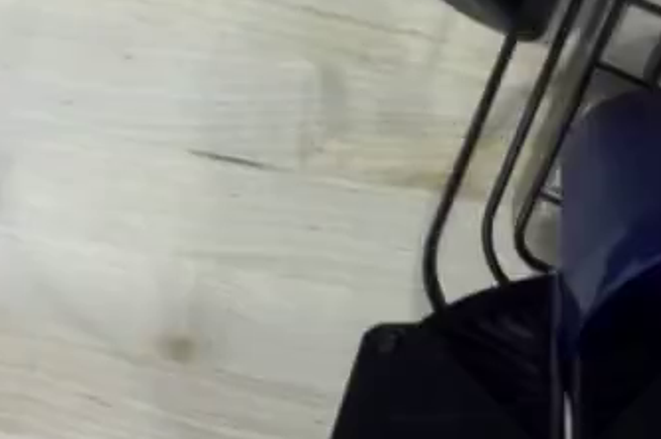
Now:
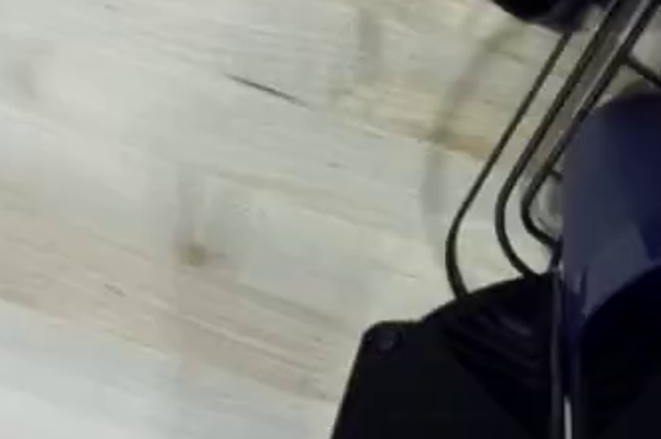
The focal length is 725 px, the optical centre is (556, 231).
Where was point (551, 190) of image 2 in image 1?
[546, 218]
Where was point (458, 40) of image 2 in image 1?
[424, 76]
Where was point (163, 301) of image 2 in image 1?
[151, 404]
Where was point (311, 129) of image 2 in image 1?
[285, 193]
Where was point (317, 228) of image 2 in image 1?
[304, 298]
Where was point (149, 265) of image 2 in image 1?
[132, 367]
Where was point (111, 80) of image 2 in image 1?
[75, 176]
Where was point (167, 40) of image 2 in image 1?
[127, 126]
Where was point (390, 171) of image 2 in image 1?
[373, 224]
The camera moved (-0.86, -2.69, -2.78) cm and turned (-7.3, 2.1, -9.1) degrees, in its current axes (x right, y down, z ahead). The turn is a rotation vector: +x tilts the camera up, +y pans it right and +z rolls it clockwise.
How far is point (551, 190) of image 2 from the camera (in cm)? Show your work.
Match in image 1: (546, 218)
Lens distortion: small
Without the rotation = (546, 218) rotated by (7.3, -2.1, 9.1) degrees = (529, 122)
Parallax in y = 122 - 190 = -68 px
Pixels from centre = 122 - 231 = -109 px
Depth = (focal length * move down - pixels from centre * move ahead) / parallax = (725 * (-2.69) - (-109) * (-2.78)) / (-68) = (-1950.25 - 303.02) / (-68) = -2253.27 / (-68) = 33.1 cm
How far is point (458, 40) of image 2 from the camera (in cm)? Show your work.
Match in image 1: (424, 76)
Lens distortion: small
Without the rotation = (424, 76) rotated by (7.3, -2.1, 9.1) degrees = (426, -47)
Parallax in y = -47 - 40 = -87 px
Pixels from centre = -47 - 231 = -278 px
Depth = (focal length * move down - pixels from centre * move ahead) / parallax = (725 * (-2.69) - (-278) * (-2.78)) / (-87) = (-1950.25 - 772.84) / (-87) = -2723.09 / (-87) = 31.3 cm
